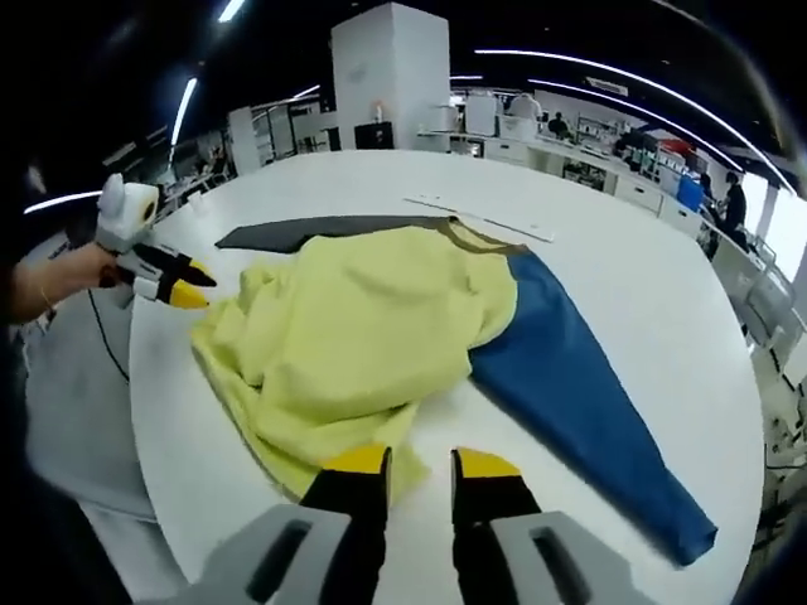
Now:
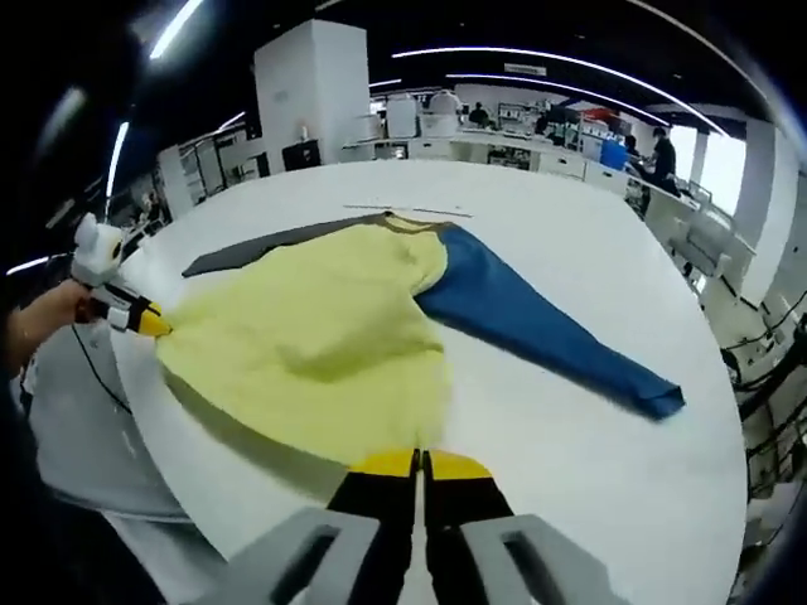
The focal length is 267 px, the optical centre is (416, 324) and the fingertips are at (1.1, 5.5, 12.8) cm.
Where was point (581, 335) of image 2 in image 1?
[641, 440]
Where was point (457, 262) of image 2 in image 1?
[528, 307]
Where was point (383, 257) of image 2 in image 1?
[440, 278]
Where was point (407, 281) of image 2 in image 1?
[464, 318]
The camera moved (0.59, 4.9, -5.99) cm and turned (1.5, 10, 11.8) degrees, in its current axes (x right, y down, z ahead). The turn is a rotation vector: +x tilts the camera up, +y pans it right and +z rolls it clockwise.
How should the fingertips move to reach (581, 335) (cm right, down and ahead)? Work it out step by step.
Same point in image 1: (641, 440)
Lens distortion: too large to triangulate
Depth ~ 22.4 cm
Right of the camera ~ 16.1 cm
Down from the camera ~ 1.1 cm
From the fingertips = (right, down, depth) - fingertips = (16.1, 1.1, 22.4) - (1.1, 5.5, 12.8) = (15.0, -4.4, 9.6) cm
If I closed now, would that point be between the fingertips? no
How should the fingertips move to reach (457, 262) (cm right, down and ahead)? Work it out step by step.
Same point in image 1: (528, 307)
Lens distortion: small
Without the rotation = (528, 307) rotated by (-1.5, -10, -11.8) degrees = (472, 298)
Shift in y = 298 - 262 = 36 px
Pixels from centre = 298 - 324 = -26 px
Depth = (focal length * move down - pixels from centre * move ahead) / shift = (267 * 4.9 - (-26) * (-5.99)) / 36 = (1308.3 - 155.74) / 36 = 1152.56 / 36 = 32.0 cm
Right of the camera ~ 5.0 cm
Down from the camera ~ -7.6 cm
From the fingertips = (right, down, depth) - fingertips = (5.0, -7.6, 32.0) - (1.1, 5.5, 12.8) = (3.9, -13.1, 19.2) cm
If I closed now, would that point be between the fingertips? no
